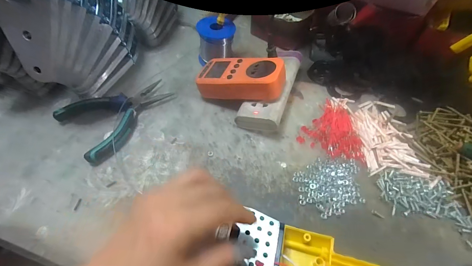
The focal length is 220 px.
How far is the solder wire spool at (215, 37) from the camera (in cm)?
40.3
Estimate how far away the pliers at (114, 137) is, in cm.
32.7
